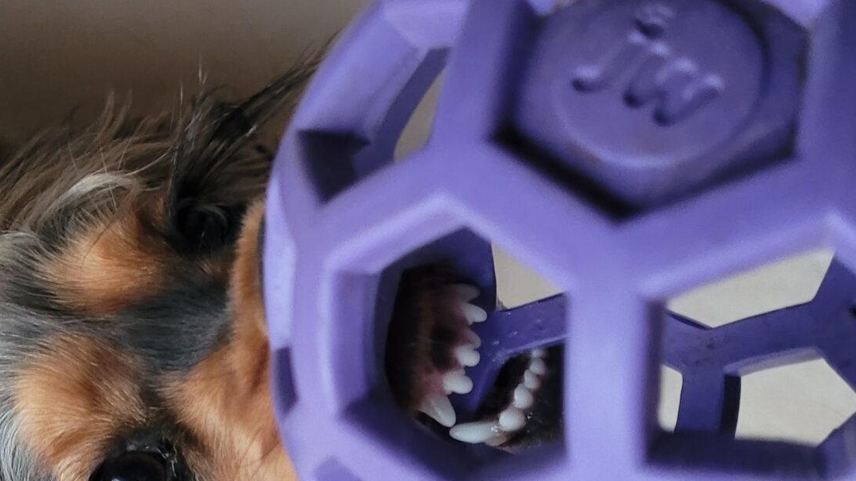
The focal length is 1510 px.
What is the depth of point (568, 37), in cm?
15.9
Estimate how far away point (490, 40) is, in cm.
16.1
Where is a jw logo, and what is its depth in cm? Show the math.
Location: (649, 70)
Endpoints: (584, 65), (719, 92)
Size in the image = √((719 − 584)² + (92 − 65)²) = 138 px
Physical size ≈ 1.4 cm
Depth = focal length × physical size ÷ size in the image = 1510 × 1.4 ÷ 138 = 15.3 cm
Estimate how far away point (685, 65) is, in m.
0.153
